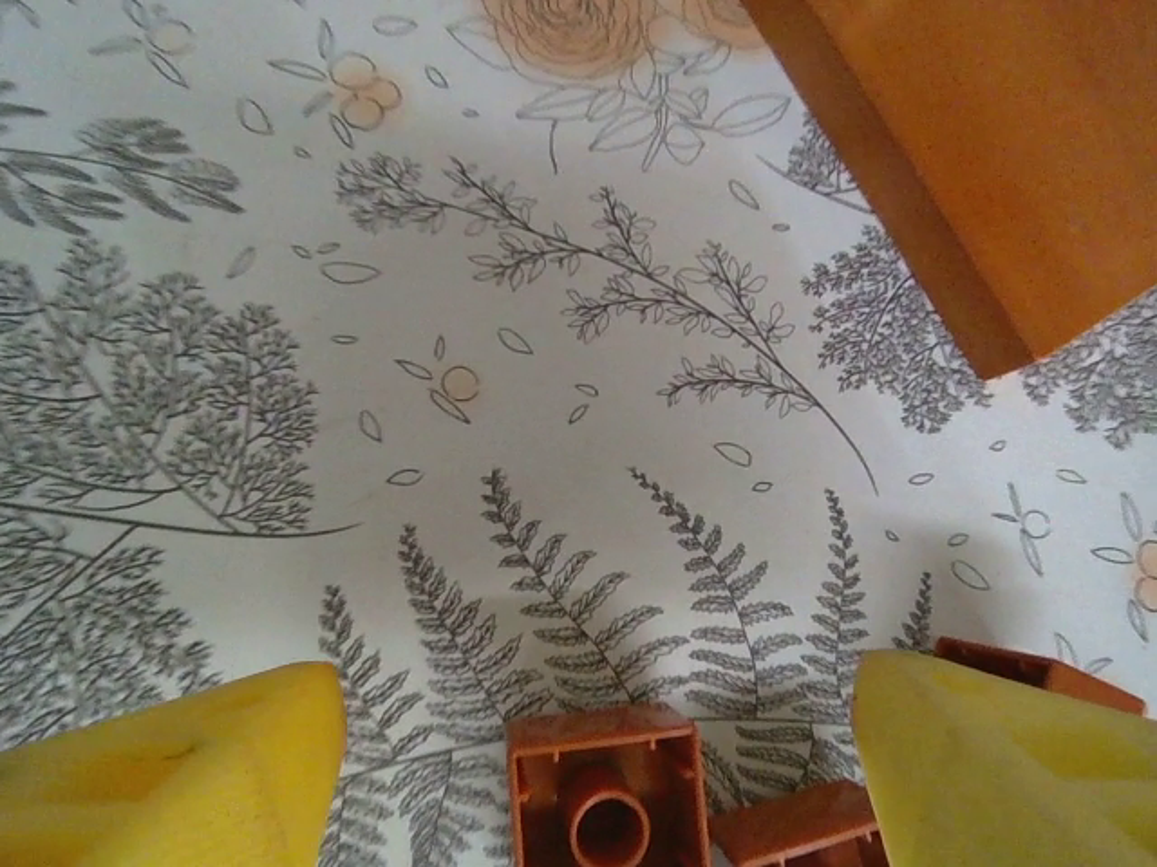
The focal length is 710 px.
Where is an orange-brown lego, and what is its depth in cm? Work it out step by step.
Position in the image: (604, 781)
Edge pixels: (512, 795), (701, 783)
Size in the image = sqrt((701 - 512)^2 + (795 - 783)^2) = 189 px
Real size ≈ 3.1 cm
Distance = focal length * real size / size in the image = 710 * 3.1 / 189 = 11.6 cm
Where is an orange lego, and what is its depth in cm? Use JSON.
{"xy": [821, 826], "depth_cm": 12.2}
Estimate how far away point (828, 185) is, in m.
0.164
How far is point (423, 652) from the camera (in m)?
0.134
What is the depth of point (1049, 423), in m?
0.163
